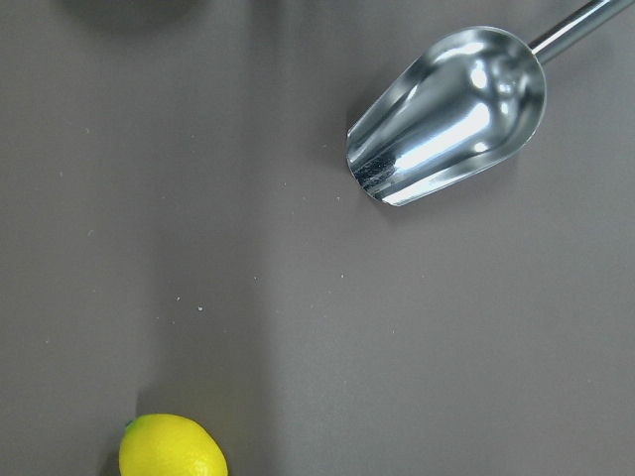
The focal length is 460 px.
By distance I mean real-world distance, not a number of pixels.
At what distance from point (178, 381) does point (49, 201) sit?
17.9cm

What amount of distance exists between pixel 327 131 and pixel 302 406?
0.225 m

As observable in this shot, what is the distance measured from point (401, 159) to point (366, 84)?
6.8 cm

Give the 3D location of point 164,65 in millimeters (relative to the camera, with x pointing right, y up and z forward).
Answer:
(-123, 136, 365)

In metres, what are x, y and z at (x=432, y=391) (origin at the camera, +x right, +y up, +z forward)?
(0.093, -0.127, 0.376)

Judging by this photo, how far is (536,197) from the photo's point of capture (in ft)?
1.204

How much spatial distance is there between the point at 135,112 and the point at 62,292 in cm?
15.8

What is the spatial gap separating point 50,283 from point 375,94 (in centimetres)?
30.4

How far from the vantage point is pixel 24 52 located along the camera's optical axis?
36.5 centimetres

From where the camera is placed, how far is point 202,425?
38.0cm

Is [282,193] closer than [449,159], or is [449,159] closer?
[449,159]

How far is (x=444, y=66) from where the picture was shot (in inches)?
13.14

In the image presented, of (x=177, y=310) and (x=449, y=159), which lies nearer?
(x=449, y=159)

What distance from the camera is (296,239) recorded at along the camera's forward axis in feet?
1.218

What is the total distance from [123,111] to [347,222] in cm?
20.0

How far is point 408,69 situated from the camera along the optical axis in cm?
33.3

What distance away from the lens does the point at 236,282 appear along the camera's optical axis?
14.69 inches

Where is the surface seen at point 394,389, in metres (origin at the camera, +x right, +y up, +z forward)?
(0.062, -0.126, 0.377)

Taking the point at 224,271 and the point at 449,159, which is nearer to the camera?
the point at 449,159

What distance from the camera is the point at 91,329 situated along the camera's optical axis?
14.79 inches

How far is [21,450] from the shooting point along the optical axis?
382 millimetres
